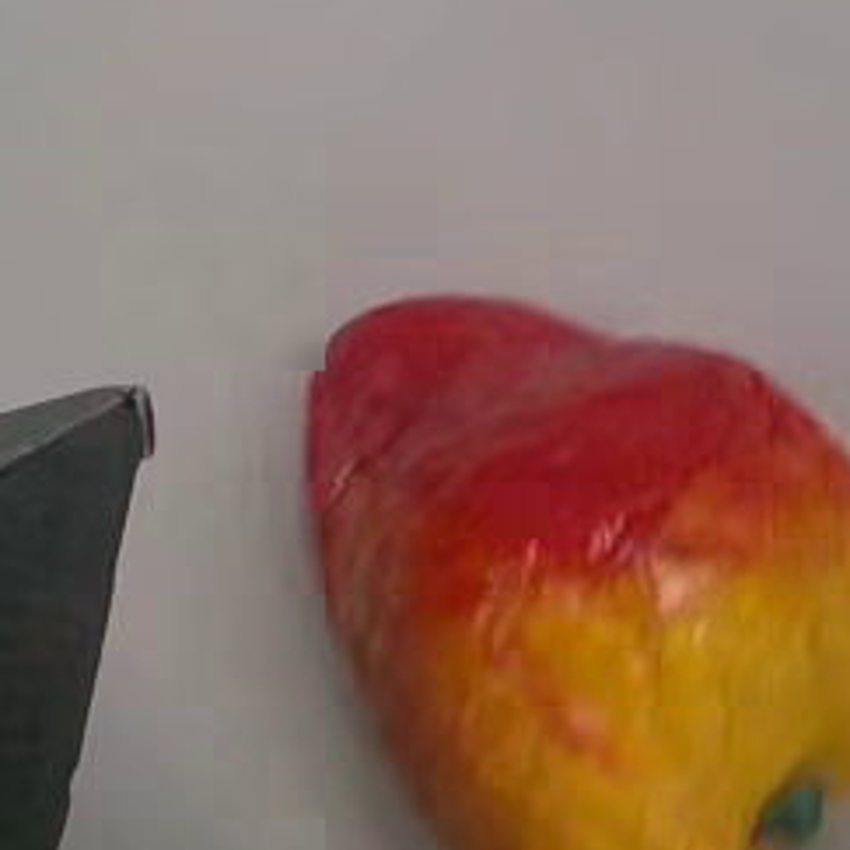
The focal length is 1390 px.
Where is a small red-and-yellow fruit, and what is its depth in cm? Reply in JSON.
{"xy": [617, 662], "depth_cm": 12.3}
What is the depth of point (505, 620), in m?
0.126
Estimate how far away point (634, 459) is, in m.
0.134
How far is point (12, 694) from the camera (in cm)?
7.6
